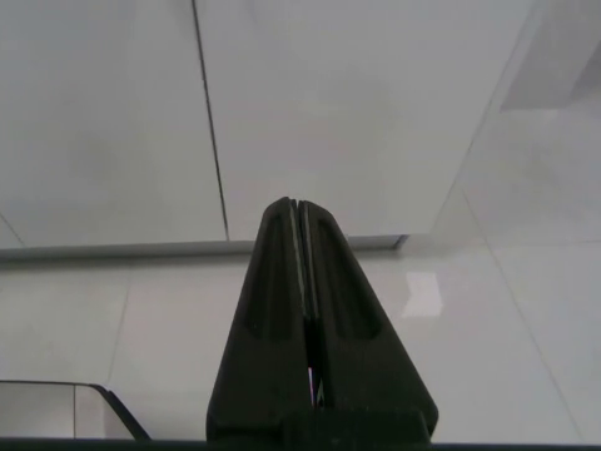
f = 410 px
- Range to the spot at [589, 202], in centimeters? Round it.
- 107 cm
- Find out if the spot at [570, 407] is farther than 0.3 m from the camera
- Yep
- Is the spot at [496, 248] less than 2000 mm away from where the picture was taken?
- Yep
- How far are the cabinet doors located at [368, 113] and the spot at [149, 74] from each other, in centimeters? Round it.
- 31 cm
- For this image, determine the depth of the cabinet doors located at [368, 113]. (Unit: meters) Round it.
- 0.61 m
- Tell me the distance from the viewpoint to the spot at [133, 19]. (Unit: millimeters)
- 468 mm
